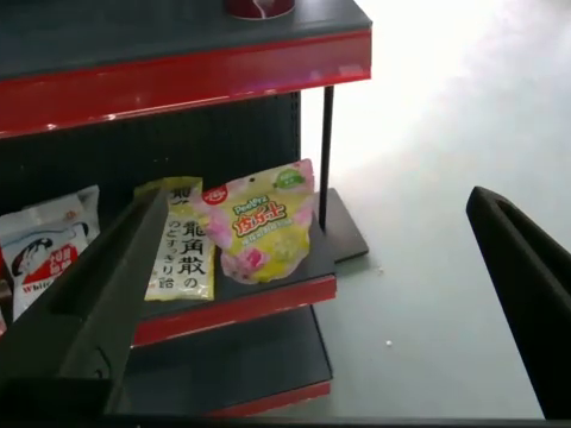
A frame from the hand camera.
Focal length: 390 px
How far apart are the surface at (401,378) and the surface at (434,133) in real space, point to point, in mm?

roughly 996 mm

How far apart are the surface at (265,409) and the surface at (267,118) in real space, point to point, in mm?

roughly 691 mm

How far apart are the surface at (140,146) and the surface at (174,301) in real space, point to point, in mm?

roughly 299 mm

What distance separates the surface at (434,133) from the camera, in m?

roughly 1.590 m

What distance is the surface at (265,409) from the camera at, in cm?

roughly 95.4 cm

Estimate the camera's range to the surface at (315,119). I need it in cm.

roughly 167.1 cm

